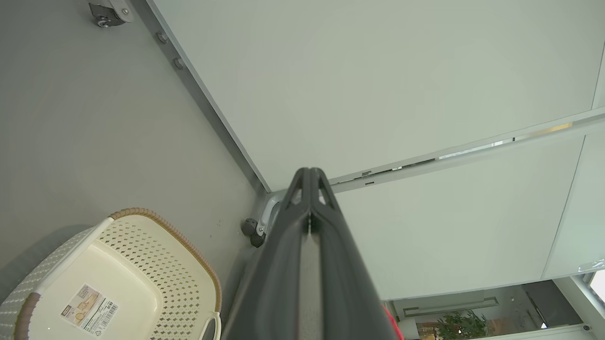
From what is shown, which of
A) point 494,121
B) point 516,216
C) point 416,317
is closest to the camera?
point 494,121

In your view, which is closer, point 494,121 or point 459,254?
point 494,121

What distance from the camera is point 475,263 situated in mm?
1161

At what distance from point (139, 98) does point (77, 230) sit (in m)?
0.353

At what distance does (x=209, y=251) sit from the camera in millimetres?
682

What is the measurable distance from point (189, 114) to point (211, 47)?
0.227m

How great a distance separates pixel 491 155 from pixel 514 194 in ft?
0.823

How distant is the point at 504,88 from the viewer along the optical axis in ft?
2.187

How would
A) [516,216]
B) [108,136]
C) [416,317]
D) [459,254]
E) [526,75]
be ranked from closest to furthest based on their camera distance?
[108,136] → [526,75] → [516,216] → [459,254] → [416,317]

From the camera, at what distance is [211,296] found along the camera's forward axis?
0.478 m

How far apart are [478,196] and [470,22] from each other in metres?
0.657

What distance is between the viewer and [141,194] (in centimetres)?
53.9

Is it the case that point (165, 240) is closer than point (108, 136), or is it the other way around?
point (165, 240)

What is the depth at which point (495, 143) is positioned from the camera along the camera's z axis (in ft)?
2.557

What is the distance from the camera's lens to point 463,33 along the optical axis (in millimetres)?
598

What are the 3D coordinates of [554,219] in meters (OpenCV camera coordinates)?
(1.095, 0.251, 0.950)

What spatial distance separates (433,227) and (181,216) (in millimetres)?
1014

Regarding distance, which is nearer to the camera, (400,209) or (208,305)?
(208,305)

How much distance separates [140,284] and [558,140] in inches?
50.66

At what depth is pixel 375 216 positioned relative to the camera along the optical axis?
1017 mm

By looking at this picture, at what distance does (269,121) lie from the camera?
0.804m

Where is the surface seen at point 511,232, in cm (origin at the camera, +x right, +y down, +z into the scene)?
(94.3, 31.9, 101.3)

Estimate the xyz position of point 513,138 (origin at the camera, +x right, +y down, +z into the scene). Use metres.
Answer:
(0.713, -0.082, 0.762)
